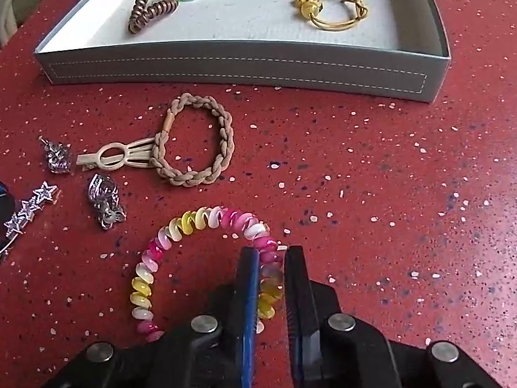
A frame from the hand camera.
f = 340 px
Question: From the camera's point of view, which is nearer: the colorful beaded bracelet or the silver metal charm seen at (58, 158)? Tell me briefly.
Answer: The colorful beaded bracelet is nearer.

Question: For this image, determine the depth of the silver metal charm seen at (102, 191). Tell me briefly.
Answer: Somewhere near 167 millimetres.

